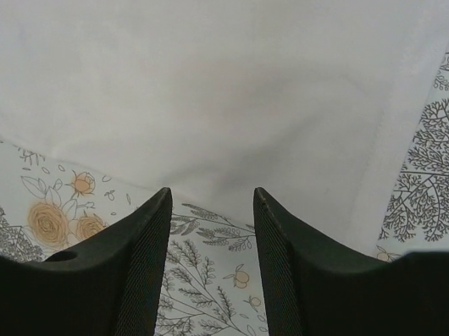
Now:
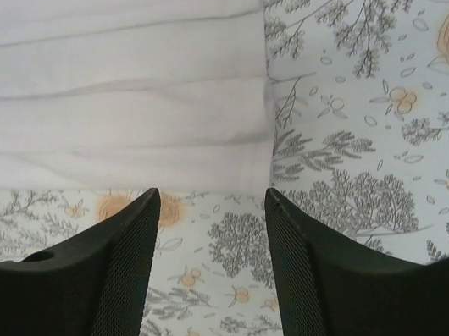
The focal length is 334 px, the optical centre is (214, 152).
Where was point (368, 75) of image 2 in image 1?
out of view
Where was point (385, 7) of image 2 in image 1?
out of view
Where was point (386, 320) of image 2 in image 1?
on the gripper
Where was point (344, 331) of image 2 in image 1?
on the gripper
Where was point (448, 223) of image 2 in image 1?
out of view
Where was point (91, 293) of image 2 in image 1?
on the gripper
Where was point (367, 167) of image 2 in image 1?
out of view
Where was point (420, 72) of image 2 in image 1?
out of view
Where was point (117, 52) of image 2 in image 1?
out of view
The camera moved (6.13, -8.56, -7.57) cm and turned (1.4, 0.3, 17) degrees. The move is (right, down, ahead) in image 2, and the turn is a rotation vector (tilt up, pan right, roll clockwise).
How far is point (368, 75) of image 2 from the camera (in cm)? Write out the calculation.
Same point in image 1: out of view, so can't triangulate
Estimated depth ≈ 21.0 cm
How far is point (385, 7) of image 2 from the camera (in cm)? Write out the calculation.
Same point in image 1: out of view, so can't triangulate
Estimated depth ≈ 19.7 cm
